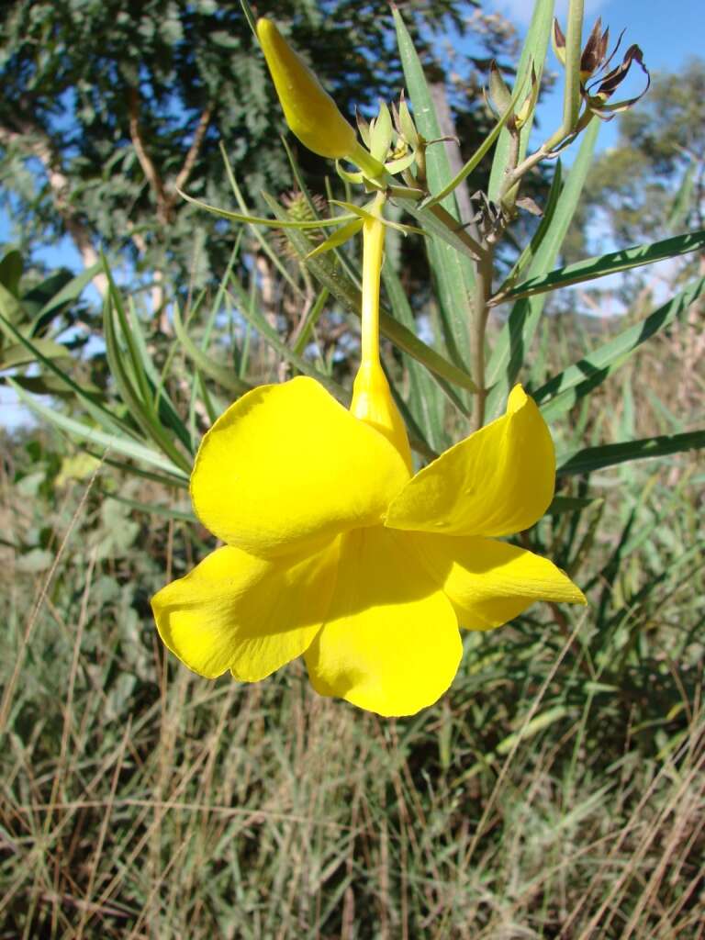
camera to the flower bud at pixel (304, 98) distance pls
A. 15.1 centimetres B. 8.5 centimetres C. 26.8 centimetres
A

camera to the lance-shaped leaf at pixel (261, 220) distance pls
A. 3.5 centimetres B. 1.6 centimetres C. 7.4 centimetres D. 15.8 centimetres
D

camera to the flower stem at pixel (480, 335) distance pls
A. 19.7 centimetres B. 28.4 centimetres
A

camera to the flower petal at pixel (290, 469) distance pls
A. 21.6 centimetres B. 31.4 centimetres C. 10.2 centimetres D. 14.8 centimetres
D

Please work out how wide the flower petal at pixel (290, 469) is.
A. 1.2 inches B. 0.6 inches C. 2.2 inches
A

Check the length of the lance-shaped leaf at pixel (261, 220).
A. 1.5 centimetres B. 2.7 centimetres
B

